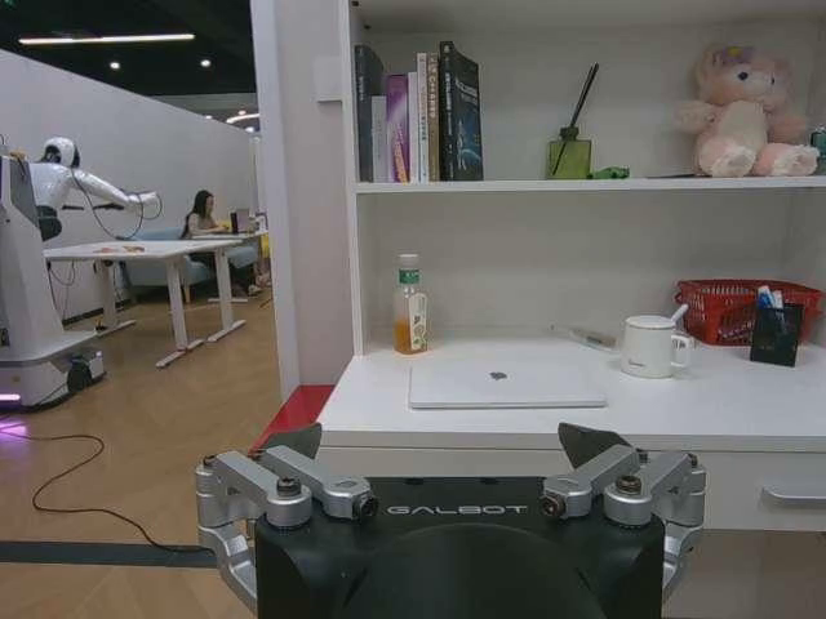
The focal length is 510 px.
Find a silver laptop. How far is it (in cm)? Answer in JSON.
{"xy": [474, 383], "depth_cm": 86.5}
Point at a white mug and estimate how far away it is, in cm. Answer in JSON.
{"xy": [654, 351], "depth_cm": 88.2}
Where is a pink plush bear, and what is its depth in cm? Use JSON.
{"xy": [746, 129], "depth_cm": 100.5}
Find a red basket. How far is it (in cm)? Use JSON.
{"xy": [718, 319], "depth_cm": 105.4}
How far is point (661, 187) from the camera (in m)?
0.920
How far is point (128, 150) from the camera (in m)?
5.036
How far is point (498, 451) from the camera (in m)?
0.711
